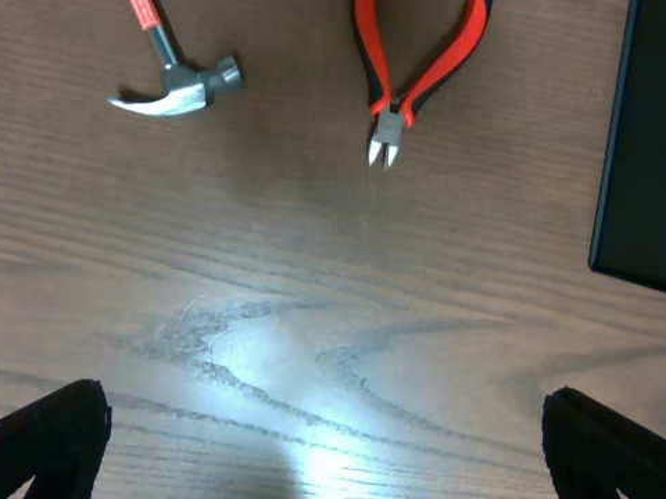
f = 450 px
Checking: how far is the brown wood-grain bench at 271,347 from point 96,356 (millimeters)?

roughly 97 mm

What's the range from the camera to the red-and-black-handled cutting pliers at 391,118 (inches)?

roughly 9.2 in

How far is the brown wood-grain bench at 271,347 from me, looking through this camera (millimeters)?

roughly 254 mm

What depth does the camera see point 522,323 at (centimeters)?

roughly 26.3 cm

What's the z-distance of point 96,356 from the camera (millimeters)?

roughly 247 mm

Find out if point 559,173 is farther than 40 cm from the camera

no

